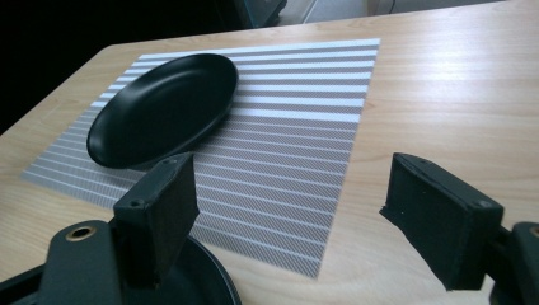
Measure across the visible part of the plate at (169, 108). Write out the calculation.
True span ~ 20.1 cm
Opposite edges: (88, 151), (237, 76)
Span in the image = sqrt((237 - 88)**2 + (151 - 76)**2) = 167 px
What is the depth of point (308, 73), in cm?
34.7
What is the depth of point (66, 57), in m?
1.083
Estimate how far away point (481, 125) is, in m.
0.230
